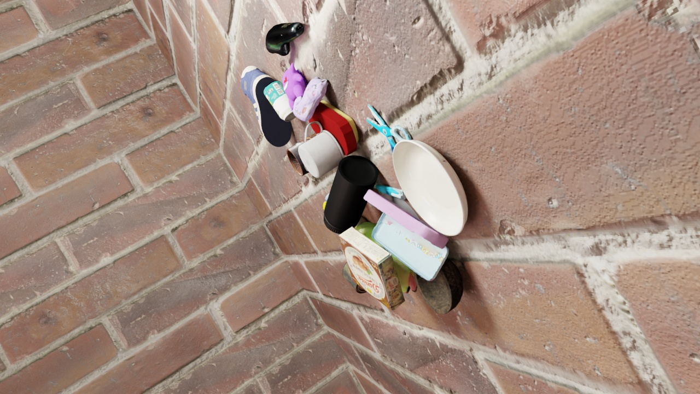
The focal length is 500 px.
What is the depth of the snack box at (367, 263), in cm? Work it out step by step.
Edge pixels: (339, 234), (403, 302)
Real span parallel to the image plane ≈ 20.2 cm
Apparent span = sqrt((403 - 339)^2 + (302 - 234)^2) = 93 px
Depth = focal length * real span / apparent span = 500 * 20.2 / 93 = 108.6 cm
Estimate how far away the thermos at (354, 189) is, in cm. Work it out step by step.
Edge pixels: (363, 156), (336, 233)
Real span parallel to the image plane ≈ 18.1 cm
Apparent span = sqrt((363 - 336)^2 + (233 - 156)^2) = 82 px
Depth = focal length * real span / apparent span = 500 * 18.1 / 82 = 110.4 cm
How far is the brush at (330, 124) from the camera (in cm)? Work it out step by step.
Edge pixels: (315, 109), (357, 147)
Real span parallel to the image plane ≈ 12.2 cm
Apparent span = sqrt((357 - 315)^2 + (147 - 109)^2) = 57 px
Depth = focal length * real span / apparent span = 500 * 12.2 / 57 = 107.0 cm
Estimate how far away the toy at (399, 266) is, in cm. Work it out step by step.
Edge pixels: (363, 222), (415, 291)
Real span parallel to the image plane ≈ 20.4 cm
Apparent span = sqrt((415 - 363)^2 + (291 - 222)^2) = 86 px
Depth = focal length * real span / apparent span = 500 * 20.4 / 86 = 118.6 cm
